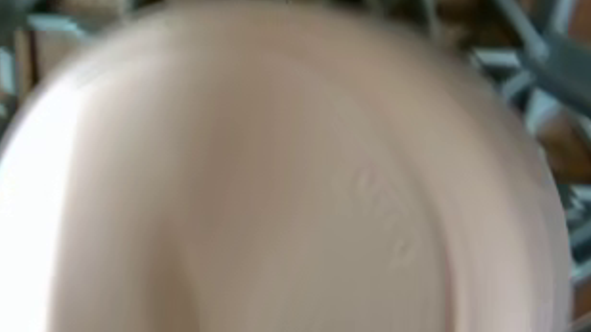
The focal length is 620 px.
1. Could you work out the distance between pixel (390, 331) and pixel (129, 102) in centimeters? Round it.
Pixel (390, 331) and pixel (129, 102) are 6 cm apart.
2. Pixel (225, 196) and pixel (413, 263): distance in centimeters? Round it.
The vector from pixel (225, 196) to pixel (413, 263) has a length of 3 cm.
3. Using depth, how far is pixel (421, 240) from pixel (73, 200) in centimeters? Round it.
Straight-line distance, pixel (421, 240) to pixel (73, 200): 6 cm.
4. What's the depth of pixel (225, 196) in this frame in centimeters? Round it.
The camera sees pixel (225, 196) at a depth of 10 cm.
5. Work out how far pixel (129, 102) is from the camera's viewpoint. I need it in centimeters. Round it.
Pixel (129, 102) appears at a camera distance of 10 cm.
6. What depth does the camera see pixel (73, 200) at in centimeters? Round it.
In camera coordinates, pixel (73, 200) has a depth of 10 cm.
7. what is distance of pixel (421, 240) to the camera
I need it in centimeters. Round it.
Measured from the camera, pixel (421, 240) is 10 cm away.
8. At what distance from the camera does pixel (469, 331) appear in centimeters? Round it.
In this image, the depth of pixel (469, 331) is roughly 10 cm.
